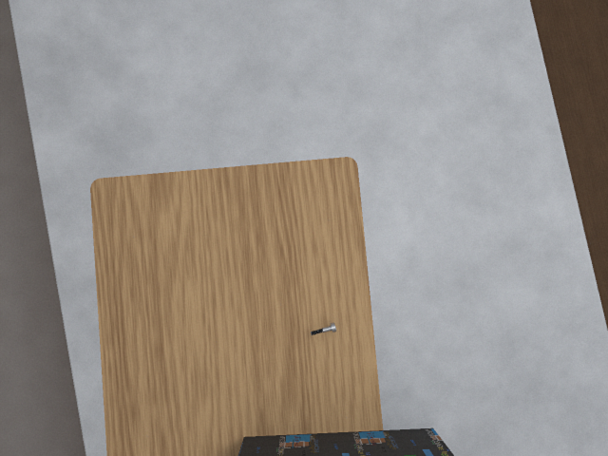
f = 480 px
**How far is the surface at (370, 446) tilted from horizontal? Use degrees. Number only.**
90

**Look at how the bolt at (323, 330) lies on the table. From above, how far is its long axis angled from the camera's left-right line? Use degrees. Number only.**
15

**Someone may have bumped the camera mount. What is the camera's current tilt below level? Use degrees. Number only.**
87

